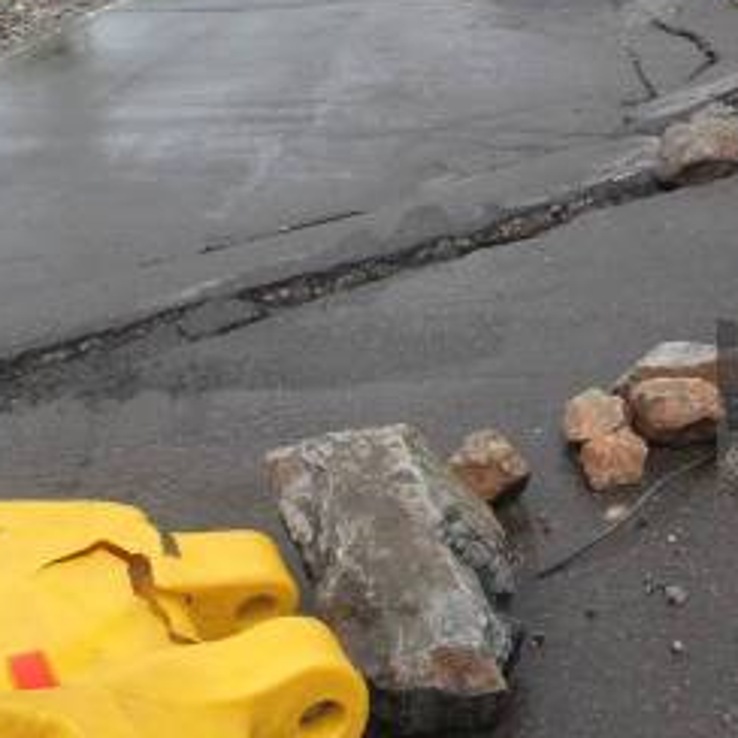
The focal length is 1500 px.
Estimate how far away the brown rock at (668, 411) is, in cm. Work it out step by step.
Opposite edges: (629, 411), (724, 411)
Physical span ≈ 28.6 cm
Span in the image = 724 − 629 = 95 px
Distance from the camera = focal length × physical span / span in the image = 1500 × 28.6 / 95 = 451.6 cm
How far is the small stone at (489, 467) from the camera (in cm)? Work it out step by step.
Opposite edges: (463, 437), (519, 494)
Physical span ≈ 22.4 cm
Span in the image = √((519 − 463)² + (494 − 437)²) = 80 px
Distance from the camera = focal length × physical span / span in the image = 1500 × 22.4 / 80 = 420.0 cm
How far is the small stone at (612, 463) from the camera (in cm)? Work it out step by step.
Opposite edges: (576, 457), (647, 457)
Physical span ≈ 20.7 cm
Span in the image = 647 − 576 = 71 px
Distance from the camera = focal length × physical span / span in the image = 1500 × 20.7 / 71 = 437.3 cm
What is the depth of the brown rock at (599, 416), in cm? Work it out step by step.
Opposite edges: (561, 426), (626, 403)
Physical span ≈ 21.0 cm
Span in the image = √((626 − 561)² + (426 − 403)²) = 69 px
Distance from the camera = focal length × physical span / span in the image = 1500 × 21.0 / 69 = 456.5 cm
